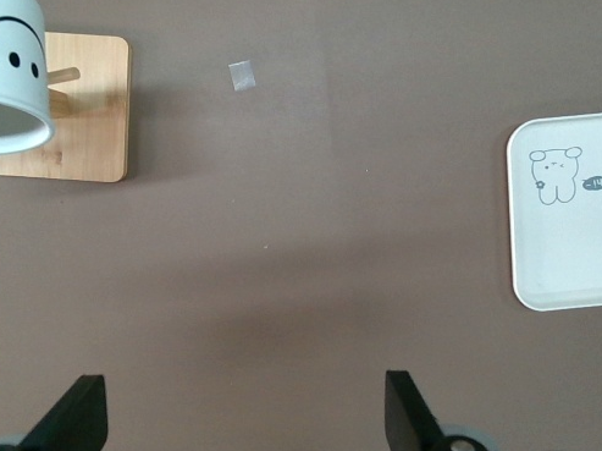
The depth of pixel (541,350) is 57.6cm.
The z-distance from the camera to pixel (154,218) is 53.5cm.
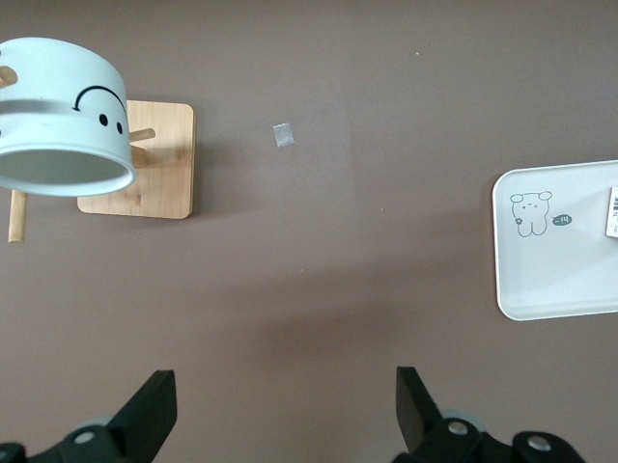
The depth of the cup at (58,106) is 24.4cm.
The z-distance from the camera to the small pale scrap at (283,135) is 52.7cm.
